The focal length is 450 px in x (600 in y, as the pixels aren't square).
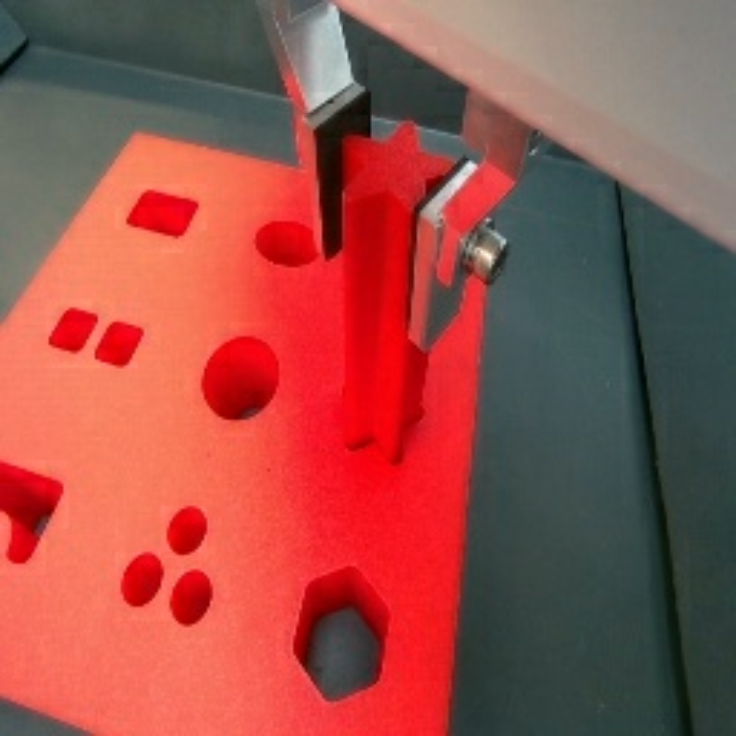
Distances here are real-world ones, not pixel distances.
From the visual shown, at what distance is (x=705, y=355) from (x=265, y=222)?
0.832 ft

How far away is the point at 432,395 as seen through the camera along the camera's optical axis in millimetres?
211

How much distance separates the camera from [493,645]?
0.213m

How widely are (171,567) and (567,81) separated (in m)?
0.173

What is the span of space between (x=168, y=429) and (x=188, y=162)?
0.141 meters

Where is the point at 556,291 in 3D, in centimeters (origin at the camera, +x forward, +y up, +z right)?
(31.2, 4.0, 13.7)

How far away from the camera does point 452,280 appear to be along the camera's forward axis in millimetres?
113

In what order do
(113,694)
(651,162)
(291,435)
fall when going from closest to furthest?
(651,162)
(113,694)
(291,435)

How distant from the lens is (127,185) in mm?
265

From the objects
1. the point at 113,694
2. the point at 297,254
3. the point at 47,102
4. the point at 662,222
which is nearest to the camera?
the point at 113,694

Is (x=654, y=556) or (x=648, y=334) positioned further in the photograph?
(x=648, y=334)

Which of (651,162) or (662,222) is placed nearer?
(651,162)

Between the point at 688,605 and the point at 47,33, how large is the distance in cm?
58.5

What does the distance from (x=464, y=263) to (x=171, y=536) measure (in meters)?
0.141

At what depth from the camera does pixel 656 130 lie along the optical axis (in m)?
0.062

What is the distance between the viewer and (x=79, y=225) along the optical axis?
24.9 centimetres

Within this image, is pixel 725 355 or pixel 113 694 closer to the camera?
pixel 113 694

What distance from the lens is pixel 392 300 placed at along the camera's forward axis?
5.38 inches

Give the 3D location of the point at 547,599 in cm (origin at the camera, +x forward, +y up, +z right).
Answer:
(22.3, -8.7, 9.4)

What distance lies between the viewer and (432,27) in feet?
0.255

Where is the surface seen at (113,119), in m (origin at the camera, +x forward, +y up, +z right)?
(0.377, 0.158, -0.209)

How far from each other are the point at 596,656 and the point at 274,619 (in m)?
0.156

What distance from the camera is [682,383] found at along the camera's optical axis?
0.255 m
